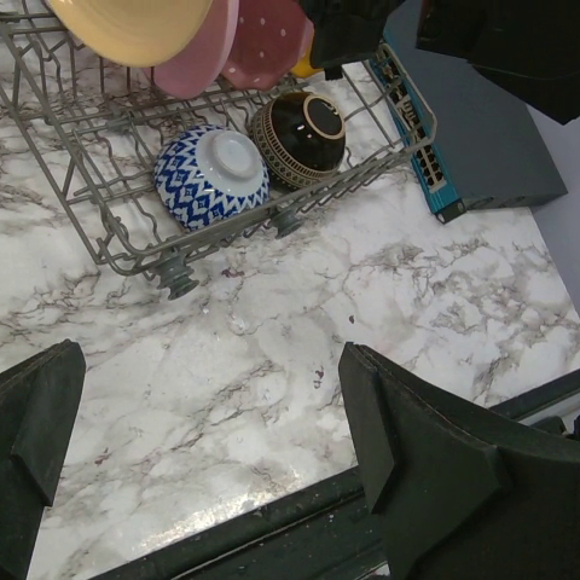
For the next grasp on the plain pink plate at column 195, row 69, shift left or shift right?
left

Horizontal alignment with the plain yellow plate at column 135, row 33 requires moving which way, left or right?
left

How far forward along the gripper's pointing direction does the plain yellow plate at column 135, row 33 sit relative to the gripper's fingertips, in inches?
12 in

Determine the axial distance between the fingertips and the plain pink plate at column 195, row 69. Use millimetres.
319 mm

